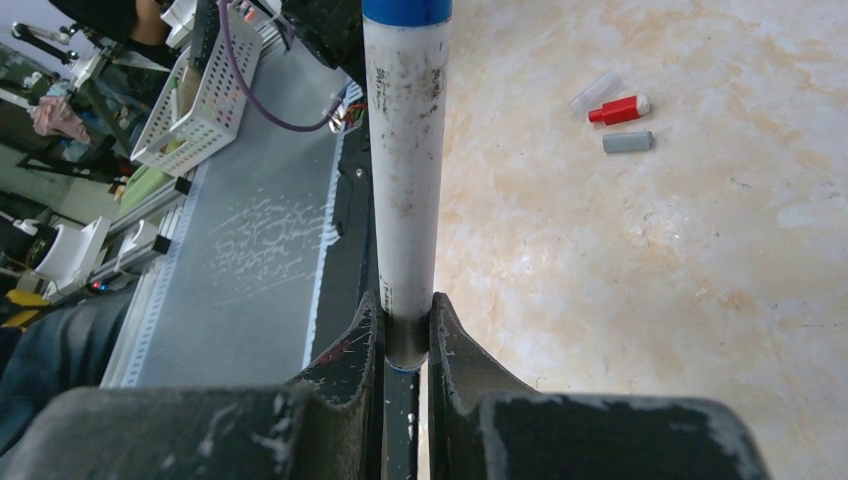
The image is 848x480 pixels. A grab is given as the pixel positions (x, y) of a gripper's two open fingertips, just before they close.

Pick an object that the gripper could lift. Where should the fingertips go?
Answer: [[565, 125], [684, 101]]

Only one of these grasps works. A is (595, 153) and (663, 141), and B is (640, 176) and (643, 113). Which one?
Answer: A

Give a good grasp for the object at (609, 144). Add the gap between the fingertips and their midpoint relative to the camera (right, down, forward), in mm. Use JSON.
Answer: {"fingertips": [[578, 148], [686, 137]], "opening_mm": 71, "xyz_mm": [143, -70, 301]}

